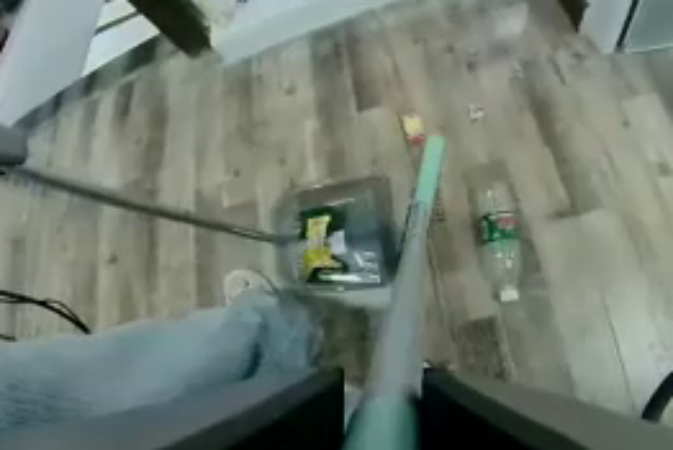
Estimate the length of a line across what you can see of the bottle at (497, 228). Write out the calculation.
Real size ≈ 26.6 cm
Endpoints: (494, 183), (504, 301)
Size in the image = √((504 − 494)² + (301 − 183)²) = 118 px
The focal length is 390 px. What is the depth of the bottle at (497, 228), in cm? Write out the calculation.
Depth = focal length × real size / size in the image = 390 × 26.6 / 118 = 87.9 cm
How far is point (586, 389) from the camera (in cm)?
68.9
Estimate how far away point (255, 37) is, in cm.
118.4
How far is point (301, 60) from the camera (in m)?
1.163
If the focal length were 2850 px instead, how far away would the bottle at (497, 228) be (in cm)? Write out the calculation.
Depth = focal length × real size / size in the image = 2850 × 26.6 / 118 = 642.5 cm
